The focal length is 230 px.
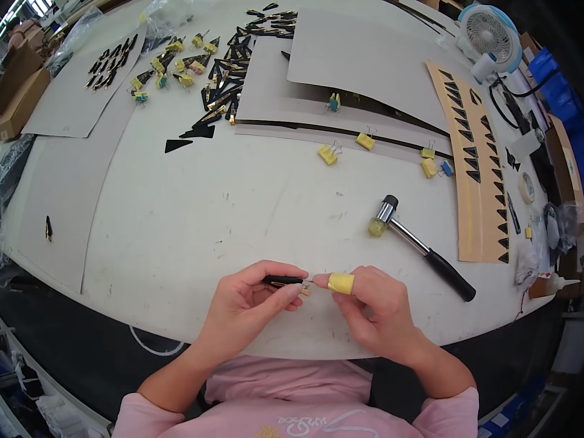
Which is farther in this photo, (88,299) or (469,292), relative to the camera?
(469,292)

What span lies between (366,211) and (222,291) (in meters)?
0.21

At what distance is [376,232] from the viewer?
11.00 inches

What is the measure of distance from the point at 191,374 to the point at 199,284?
0.12m

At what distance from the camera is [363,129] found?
32.1 cm

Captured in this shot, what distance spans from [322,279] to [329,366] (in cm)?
22.8

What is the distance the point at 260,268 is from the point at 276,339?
0.369 ft

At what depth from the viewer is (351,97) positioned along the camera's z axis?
1.061 ft

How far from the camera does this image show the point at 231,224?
0.946 ft

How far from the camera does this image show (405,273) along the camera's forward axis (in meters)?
0.29

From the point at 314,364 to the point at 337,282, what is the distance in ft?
0.72

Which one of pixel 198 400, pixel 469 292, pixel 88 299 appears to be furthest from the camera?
pixel 198 400

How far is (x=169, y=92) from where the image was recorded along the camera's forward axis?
1.101 feet

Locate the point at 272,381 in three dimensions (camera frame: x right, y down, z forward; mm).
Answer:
(-26, 265, 298)

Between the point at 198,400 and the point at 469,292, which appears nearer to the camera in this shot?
the point at 469,292

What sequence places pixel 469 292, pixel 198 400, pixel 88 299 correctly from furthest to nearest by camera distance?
pixel 198 400 > pixel 469 292 > pixel 88 299

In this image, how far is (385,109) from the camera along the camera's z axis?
324mm

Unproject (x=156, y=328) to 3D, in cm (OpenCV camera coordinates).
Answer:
(-18.7, 15.6, 24.6)

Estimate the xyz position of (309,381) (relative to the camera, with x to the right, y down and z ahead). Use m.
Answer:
(0.035, 0.267, 0.301)

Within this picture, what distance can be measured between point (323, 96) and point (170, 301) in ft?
1.28

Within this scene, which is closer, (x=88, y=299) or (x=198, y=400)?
(x=88, y=299)

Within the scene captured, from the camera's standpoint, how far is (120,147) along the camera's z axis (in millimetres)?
302

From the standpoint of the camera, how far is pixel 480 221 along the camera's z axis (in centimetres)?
31.4
